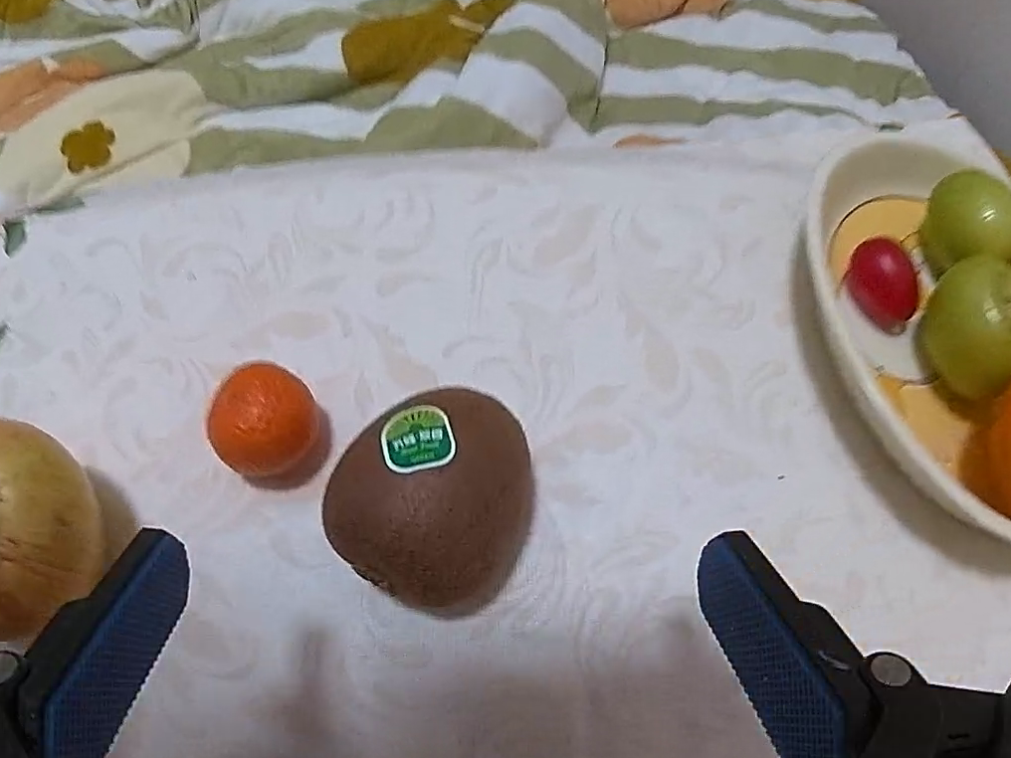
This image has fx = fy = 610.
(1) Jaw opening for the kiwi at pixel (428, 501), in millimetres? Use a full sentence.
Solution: The span of the kiwi at pixel (428, 501) from edge to edge is 55 millimetres.
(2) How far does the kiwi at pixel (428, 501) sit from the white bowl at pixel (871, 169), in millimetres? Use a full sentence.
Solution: The real-world distance between the white bowl at pixel (871, 169) and the kiwi at pixel (428, 501) is approximately 247 millimetres.
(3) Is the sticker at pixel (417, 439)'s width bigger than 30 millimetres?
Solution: no
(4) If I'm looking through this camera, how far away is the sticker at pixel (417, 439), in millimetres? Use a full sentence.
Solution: The camera's distance to the sticker at pixel (417, 439) comes out to 155 millimetres.
